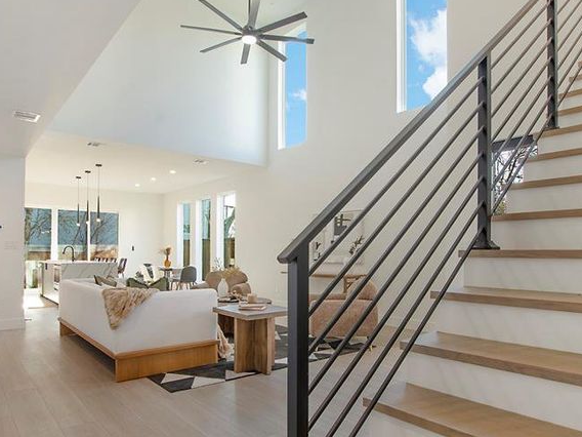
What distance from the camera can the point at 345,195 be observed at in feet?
4.90

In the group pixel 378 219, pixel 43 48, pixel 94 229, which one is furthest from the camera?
pixel 94 229

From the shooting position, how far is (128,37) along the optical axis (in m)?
7.30

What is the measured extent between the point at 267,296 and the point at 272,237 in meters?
1.20

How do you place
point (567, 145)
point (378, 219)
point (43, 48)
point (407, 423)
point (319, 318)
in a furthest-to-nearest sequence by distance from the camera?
point (378, 219), point (319, 318), point (43, 48), point (567, 145), point (407, 423)

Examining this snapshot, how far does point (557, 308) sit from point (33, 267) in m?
12.3

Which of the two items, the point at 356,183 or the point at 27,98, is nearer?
the point at 356,183

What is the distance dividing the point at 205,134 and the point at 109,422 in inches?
238

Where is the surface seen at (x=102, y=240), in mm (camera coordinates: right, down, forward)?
(-5360, 661, 12182)

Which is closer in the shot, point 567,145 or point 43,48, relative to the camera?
point 567,145

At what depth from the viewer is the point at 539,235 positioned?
2.05m

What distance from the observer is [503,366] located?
1.46m

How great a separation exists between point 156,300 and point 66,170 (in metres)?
6.99

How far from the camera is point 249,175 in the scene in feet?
30.4

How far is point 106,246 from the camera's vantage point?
40.0 feet

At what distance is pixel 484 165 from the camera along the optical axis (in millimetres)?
2054

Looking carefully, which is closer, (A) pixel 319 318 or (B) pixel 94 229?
(A) pixel 319 318

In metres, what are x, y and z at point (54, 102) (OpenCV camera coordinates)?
(-2.24, -1.09, 4.17)

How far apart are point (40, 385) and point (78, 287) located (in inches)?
54.8

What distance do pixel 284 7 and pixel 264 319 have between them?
6713 millimetres

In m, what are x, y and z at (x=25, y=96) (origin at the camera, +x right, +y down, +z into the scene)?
(-2.42, -1.09, 4.01)

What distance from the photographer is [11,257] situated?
6.03 meters

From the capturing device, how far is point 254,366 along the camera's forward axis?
394 centimetres
